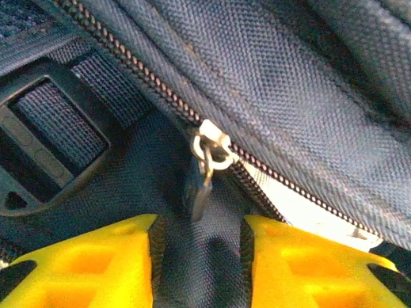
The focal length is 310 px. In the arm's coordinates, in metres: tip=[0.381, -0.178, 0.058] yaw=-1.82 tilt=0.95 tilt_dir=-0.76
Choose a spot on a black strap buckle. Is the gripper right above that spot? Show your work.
Black strap buckle: at (30, 138)
Where the gripper would land: (200, 230)
Gap right in the picture: about -0.049 m
Gap up in the picture: about 0.024 m
Picture right, in the arm's axes = (cos(yaw), sin(yaw)) = (cos(-1.82), sin(-1.82)) = (-0.247, -0.969)
Picture up, in the arm's axes = (-sin(yaw), cos(yaw)) = (0.969, -0.247)
Move = gap right * picture right + gap up * picture up = -0.049 * (-0.247, -0.969) + 0.024 * (0.969, -0.247) = (0.035, 0.042) m
Goal = tip + move = (0.381, -0.178) + (0.035, 0.042) = (0.416, -0.136) m
Distance to move = sqrt(0.035^2 + 0.042^2) = 0.055 m
Lined up (within 0.02 m)? 0.055 >= 0.02, so no
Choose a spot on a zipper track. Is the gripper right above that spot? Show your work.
Zipper track: at (109, 38)
Where the gripper would land: (200, 230)
Gap right in the picture: about -0.039 m
Gap up in the picture: about 0.042 m
Picture right, in the arm's axes = (cos(yaw), sin(yaw)) = (cos(-1.82), sin(-1.82)) = (-0.247, -0.969)
Picture up, in the arm's axes = (-sin(yaw), cos(yaw)) = (0.969, -0.247)
Move = gap right * picture right + gap up * picture up = -0.039 * (-0.247, -0.969) + 0.042 * (0.969, -0.247) = (0.050, 0.027) m
Goal = tip + move = (0.381, -0.178) + (0.050, 0.027) = (0.431, -0.151) m
Distance to move = sqrt(0.050^2 + 0.027^2) = 0.057 m
Lined up (within 0.02 m)? 0.057 >= 0.02, so no
